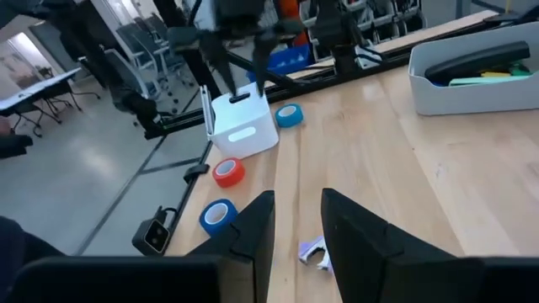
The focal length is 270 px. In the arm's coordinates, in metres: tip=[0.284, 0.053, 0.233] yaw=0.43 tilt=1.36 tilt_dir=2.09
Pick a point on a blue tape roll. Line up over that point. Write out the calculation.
Blue tape roll: pixel (220, 213)
Where the gripper would land: below the picture
Offset right in the picture ≈ -0.182 m
Offset up in the picture ≈ 0.235 m
Picture right, in the arm's axes = (cos(yaw), sin(yaw)) = (cos(0.43), sin(0.43)) = (0.909, 0.417)
Picture up, in the arm's axes = (-sin(yaw), cos(yaw)) = (-0.417, 0.909)
Move = offset right × picture right + offset up × picture up = -0.182 × (0.909, 0.417) + 0.235 × (-0.417, 0.909) = (-0.263, 0.138) m
Goal = tip + move = (0.284, 0.053) + (-0.263, 0.138) = (0.021, 0.191) m
Length of the move = √((-0.263)² + 0.138²) = 0.297 m
Lined up to begin with (within 0.02 m)? 0.297 ≥ 0.02, so no
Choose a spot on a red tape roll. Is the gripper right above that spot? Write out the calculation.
Red tape roll: pixel (229, 171)
Where the gripper would land: below the picture
Offset right in the picture ≈ -0.174 m
Offset up in the picture ≈ 0.333 m
Picture right, in the arm's axes = (cos(yaw), sin(yaw)) = (cos(0.43), sin(0.43)) = (0.909, 0.417)
Picture up, in the arm's axes = (-sin(yaw), cos(yaw)) = (-0.417, 0.909)
Move = offset right × picture right + offset up × picture up = -0.174 × (0.909, 0.417) + 0.333 × (-0.417, 0.909) = (-0.297, 0.230) m
Goal = tip + move = (0.284, 0.053) + (-0.297, 0.230) = (-0.013, 0.283) m
Length of the move = √((-0.297)² + 0.230²) = 0.376 m
Lined up (within 0.02 m)? 0.376 ≥ 0.02, so no
